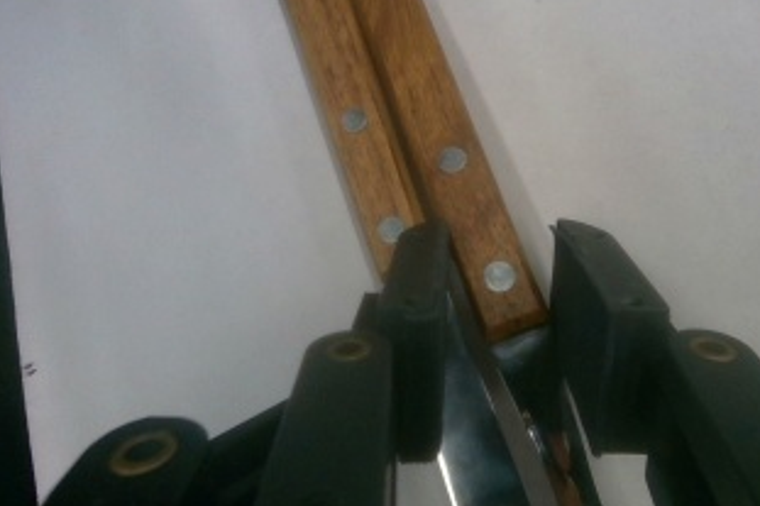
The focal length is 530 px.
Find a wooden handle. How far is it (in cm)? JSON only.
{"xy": [460, 191], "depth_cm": 9.2}
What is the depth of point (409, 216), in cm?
9.5
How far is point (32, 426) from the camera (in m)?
0.115
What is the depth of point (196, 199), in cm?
12.7
